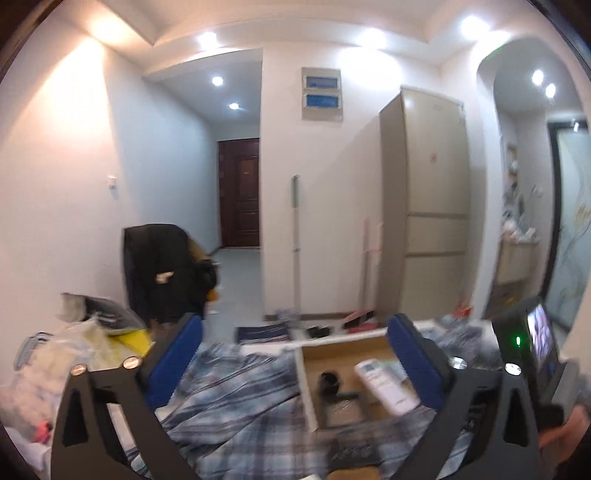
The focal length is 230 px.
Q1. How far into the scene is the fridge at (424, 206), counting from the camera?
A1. 1.19 m

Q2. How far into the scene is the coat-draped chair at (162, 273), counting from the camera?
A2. 1.23 m

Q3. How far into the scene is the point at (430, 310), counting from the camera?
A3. 1.35 m

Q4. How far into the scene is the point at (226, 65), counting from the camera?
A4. 1.65 m

